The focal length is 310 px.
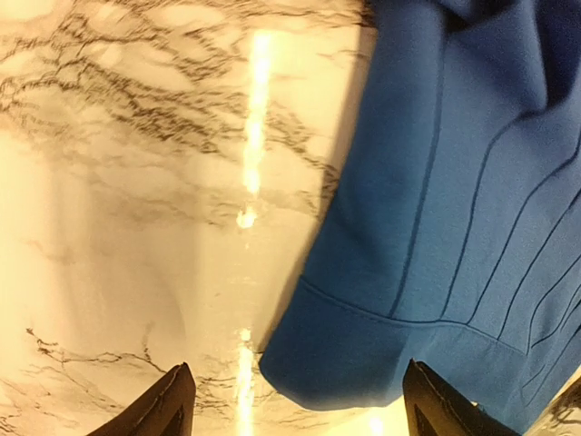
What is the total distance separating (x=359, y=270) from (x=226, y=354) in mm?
63

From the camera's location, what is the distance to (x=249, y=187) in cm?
10.2

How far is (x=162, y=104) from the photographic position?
8.7cm

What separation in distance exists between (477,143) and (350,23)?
0.074 meters

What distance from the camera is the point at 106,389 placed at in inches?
3.99

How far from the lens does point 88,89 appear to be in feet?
0.255

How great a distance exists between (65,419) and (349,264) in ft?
0.503

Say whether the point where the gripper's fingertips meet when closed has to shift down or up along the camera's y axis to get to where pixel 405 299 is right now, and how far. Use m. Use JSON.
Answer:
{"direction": "up", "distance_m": 0.023}

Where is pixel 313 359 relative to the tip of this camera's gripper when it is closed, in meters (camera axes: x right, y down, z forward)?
(0.006, 0.001, 0.022)

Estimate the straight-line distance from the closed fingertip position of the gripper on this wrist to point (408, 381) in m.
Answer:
0.037

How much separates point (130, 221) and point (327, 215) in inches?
2.75

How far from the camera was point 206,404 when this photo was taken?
0.117 m

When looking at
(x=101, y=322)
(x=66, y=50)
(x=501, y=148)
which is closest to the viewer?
(x=66, y=50)

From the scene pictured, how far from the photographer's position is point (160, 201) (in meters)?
0.094

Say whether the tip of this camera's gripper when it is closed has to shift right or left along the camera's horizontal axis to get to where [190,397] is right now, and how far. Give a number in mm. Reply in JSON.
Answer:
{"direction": "left", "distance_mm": 37}

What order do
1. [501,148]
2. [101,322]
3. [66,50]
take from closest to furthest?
1. [66,50]
2. [101,322]
3. [501,148]

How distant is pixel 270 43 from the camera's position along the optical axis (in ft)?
0.302

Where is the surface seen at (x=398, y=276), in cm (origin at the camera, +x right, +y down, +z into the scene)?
(3.9, 2.0, 11.2)

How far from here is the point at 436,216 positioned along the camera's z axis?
11.5cm

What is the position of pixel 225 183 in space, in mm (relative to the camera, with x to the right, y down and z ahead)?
(-23, -13, 99)

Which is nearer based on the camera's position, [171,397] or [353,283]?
[171,397]

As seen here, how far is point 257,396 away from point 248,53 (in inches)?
5.46

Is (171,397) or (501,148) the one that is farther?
(501,148)

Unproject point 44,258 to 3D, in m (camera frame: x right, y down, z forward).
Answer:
(-0.091, 0.012, 0.084)

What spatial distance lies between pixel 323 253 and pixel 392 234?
26 millimetres

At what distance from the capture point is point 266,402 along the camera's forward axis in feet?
0.412

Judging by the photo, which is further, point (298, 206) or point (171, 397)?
point (298, 206)
